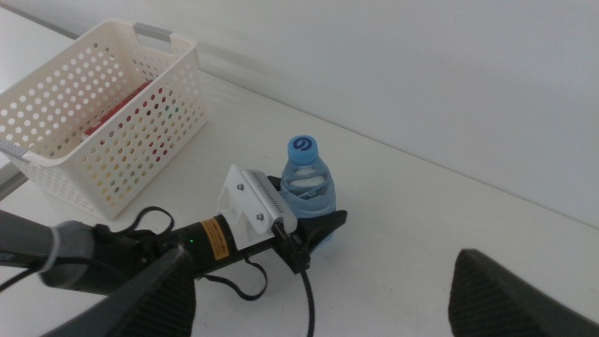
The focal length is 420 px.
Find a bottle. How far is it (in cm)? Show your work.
Pixel: (306, 179)
Edges: (281, 180), (330, 172)
Apparent span = √((330 - 281)² + (180 - 172)²) = 50 px
Real span ≈ 5.3 cm
Depth = focal length × real span / apparent span = 420 × 5.3 / 50 = 44.5 cm
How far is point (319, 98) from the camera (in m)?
0.681
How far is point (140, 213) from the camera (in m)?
0.589
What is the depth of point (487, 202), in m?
0.588
